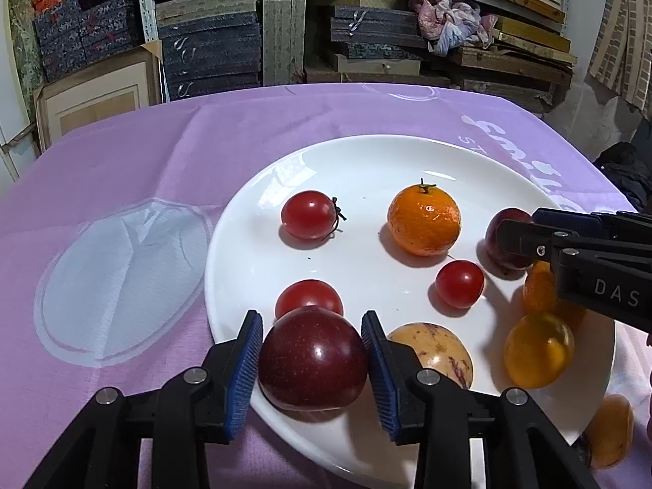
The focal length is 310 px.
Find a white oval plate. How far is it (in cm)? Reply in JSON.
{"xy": [250, 264], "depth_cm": 17.4}
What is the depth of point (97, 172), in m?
0.305
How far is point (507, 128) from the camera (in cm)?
39.0
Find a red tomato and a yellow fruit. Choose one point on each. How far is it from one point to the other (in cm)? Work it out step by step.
Red tomato: at (308, 291), depth: about 13.8 cm
Yellow fruit: at (540, 345), depth: about 10.6 cm
Difference across the image: about 11.0 cm
Depth difference = 13.8 - 10.6 = 3.2 cm
Total distance = sqrt(difference across the image^2 + depth difference^2) = sqrt(11.0^2 + 3.2^2) = 11.5 cm
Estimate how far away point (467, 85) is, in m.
1.050
